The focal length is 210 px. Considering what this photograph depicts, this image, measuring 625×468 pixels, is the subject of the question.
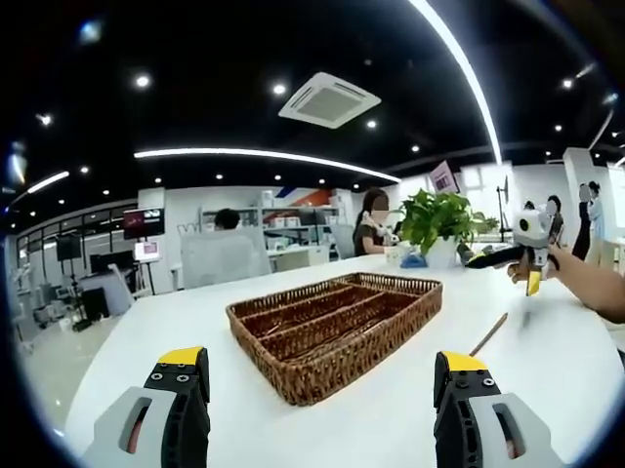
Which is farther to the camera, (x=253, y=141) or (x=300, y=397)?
(x=253, y=141)

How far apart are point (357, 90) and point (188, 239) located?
2.261 metres

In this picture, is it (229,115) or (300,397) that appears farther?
(229,115)

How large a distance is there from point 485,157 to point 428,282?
15.871 feet

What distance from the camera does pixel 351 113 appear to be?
2.293 m

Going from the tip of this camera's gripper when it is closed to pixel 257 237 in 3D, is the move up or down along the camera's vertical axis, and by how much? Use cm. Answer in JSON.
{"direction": "up", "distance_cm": 13.1}

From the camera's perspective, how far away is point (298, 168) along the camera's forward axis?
4.644 meters

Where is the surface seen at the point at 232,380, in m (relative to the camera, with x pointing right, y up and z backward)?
(-0.110, -0.156, -0.199)

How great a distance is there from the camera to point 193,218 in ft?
12.687

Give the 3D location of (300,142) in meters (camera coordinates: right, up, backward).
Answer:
(-0.405, 1.976, -3.315)

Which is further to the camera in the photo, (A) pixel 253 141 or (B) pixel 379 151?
(B) pixel 379 151

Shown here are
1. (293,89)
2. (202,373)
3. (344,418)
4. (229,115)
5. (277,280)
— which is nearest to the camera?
(202,373)

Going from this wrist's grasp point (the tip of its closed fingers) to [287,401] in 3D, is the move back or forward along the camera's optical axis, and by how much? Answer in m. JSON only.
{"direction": "forward", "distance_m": 0.041}

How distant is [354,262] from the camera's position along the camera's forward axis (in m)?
1.141

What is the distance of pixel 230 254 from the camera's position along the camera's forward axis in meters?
0.966

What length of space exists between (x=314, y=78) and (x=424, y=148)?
296.6cm

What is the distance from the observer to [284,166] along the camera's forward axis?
440.8cm

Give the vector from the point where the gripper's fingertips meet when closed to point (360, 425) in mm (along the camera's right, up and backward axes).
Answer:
(35, -98, -4)

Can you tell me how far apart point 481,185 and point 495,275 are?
4.464 m

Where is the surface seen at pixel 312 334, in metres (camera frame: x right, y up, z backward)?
(-0.015, -0.112, -0.265)

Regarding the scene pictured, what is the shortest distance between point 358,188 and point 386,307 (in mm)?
5683

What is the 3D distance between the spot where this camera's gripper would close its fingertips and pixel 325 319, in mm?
162

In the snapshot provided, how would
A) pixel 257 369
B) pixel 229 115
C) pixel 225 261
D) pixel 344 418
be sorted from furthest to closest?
pixel 229 115 > pixel 225 261 > pixel 257 369 > pixel 344 418

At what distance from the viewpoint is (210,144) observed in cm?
275.8

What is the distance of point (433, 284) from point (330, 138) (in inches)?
141.12

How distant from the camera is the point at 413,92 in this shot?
1.843m

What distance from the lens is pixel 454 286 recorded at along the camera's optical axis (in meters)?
0.472
